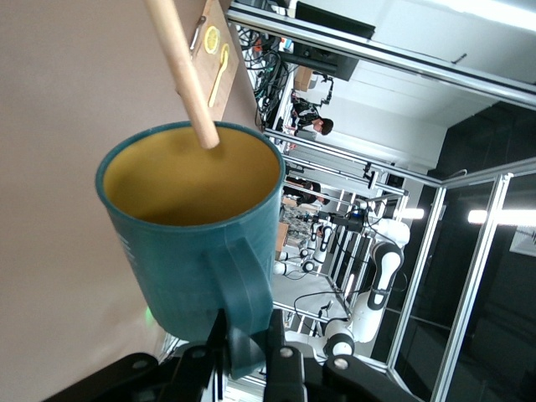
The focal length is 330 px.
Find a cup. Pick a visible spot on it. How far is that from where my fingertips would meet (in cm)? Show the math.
Where the fingertips would meet: at (250, 327), depth ≈ 16.4 cm
Cup: at (194, 209), depth ≈ 19.2 cm
Ahead = object depth − fingertip depth = 19.2 − 16.4 = 2.8 cm
Right of the fingertips ≈ -3.5 cm
Down from the fingertips ≈ -5.9 cm
Straight-line distance = √(ahead² + right² + down²) = √(2.8² + (-3.5)² + (-5.9)²) = 7.4 cm
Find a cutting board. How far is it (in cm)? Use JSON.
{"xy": [207, 64], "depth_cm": 78.5}
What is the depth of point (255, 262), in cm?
12.7
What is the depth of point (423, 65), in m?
0.802
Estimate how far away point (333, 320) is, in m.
1.358
